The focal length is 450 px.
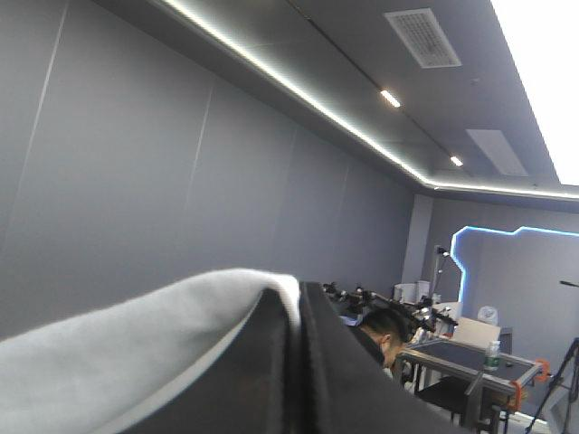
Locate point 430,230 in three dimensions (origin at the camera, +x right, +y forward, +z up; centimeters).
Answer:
(186.1, 589.8, -45.5)

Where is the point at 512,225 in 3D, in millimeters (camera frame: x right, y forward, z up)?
(2736, 5510, -367)

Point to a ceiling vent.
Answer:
(422,38)

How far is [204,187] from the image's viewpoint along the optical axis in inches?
117.48

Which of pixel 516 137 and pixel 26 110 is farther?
pixel 516 137

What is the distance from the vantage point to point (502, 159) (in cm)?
404.5

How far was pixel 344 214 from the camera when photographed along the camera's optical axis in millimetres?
4508

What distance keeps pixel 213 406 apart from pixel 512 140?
3.865 meters

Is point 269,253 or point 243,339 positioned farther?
point 269,253

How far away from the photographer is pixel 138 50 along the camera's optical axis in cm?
248.5

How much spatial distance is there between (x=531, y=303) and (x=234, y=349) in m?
5.847

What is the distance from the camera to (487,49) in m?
2.239

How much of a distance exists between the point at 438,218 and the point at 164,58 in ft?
14.421

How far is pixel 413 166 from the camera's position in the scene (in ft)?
16.160

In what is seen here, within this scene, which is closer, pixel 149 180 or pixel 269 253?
pixel 149 180

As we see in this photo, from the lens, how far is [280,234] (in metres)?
3.685

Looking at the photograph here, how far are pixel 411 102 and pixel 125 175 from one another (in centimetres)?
190.3

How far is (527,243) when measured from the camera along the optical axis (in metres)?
5.357
